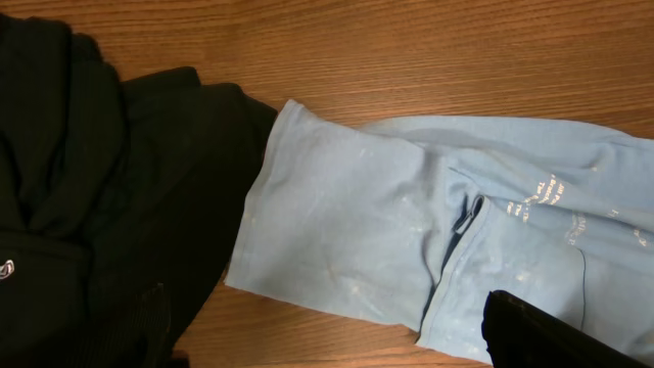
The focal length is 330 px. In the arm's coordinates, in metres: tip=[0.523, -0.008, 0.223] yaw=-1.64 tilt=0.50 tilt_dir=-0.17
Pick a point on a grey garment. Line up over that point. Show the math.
Grey garment: pixel (416, 213)
Going straight down, the gripper lands at: (313, 230)
Error right in the picture ≈ 0.100 m
Error up in the picture ≈ 0.017 m
Picture right, in the arm's axes = (cos(yaw), sin(yaw)) = (cos(-1.64), sin(-1.64)) = (-0.069, -0.998)
Picture up, in the arm's axes = (-sin(yaw), cos(yaw)) = (0.998, -0.069)
Move = error right · picture right + error up · picture up = 0.100 · (-0.069, -0.998) + 0.017 · (0.998, -0.069) = (0.010, -0.101) m
Target = tip + move = (0.523, -0.008) + (0.010, -0.101) = (0.533, -0.109) m
Distance to move = √(0.010² + (-0.101)²) = 0.101 m
Lined up before the move (within 0.02 m)? 0.101 ≥ 0.02, so no
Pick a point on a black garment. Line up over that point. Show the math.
Black garment: pixel (133, 154)
Going straight down, the gripper lands at: (313, 230)
Error right in the picture ≈ -0.166 m
Error up in the picture ≈ 0.069 m
Picture right, in the arm's axes = (cos(yaw), sin(yaw)) = (cos(-1.64), sin(-1.64)) = (-0.069, -0.998)
Picture up, in the arm's axes = (-sin(yaw), cos(yaw)) = (0.998, -0.069)
Move = error right · picture right + error up · picture up = -0.166 · (-0.069, -0.998) + 0.069 · (0.998, -0.069) = (0.080, 0.161) m
Target = tip + move = (0.523, -0.008) + (0.080, 0.161) = (0.603, 0.153) m
Distance to move = √(0.080² + 0.161²) = 0.180 m
Lined up before the move (within 0.02 m)? 0.180 ≥ 0.02, so no
